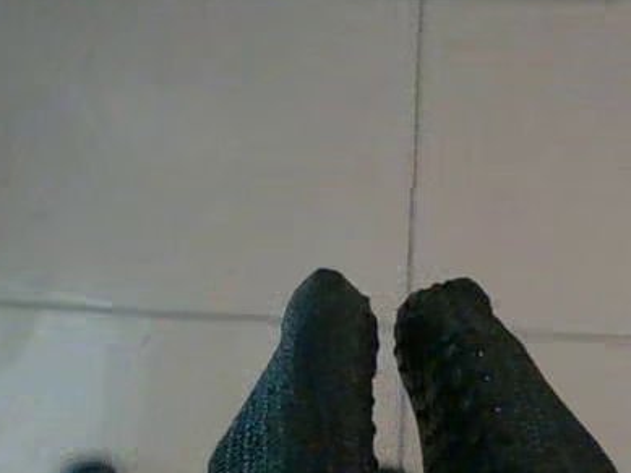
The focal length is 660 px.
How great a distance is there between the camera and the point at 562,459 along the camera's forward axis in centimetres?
6.2

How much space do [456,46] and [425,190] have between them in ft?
0.574

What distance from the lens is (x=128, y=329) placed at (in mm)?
692

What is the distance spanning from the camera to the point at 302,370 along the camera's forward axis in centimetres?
7.1

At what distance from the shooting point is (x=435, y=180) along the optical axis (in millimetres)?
685

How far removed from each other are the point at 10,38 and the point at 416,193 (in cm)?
53.7

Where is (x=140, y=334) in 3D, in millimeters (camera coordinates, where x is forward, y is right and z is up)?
(689, -184, -103)

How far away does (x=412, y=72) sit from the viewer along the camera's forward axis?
0.726 m

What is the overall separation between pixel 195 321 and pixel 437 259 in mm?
259

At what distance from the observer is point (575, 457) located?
0.063 meters

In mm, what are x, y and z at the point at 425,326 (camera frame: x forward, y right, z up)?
(89, 15, -12)

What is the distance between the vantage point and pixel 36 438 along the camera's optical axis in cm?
67.6

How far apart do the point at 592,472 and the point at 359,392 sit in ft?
0.082

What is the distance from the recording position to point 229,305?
68.5cm

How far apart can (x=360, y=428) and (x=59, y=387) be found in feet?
2.262

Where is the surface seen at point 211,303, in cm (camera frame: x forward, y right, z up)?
(68.8, -10.9, -7.1)

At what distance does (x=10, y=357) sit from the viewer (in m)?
0.700

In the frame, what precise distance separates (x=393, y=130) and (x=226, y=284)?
0.244 m
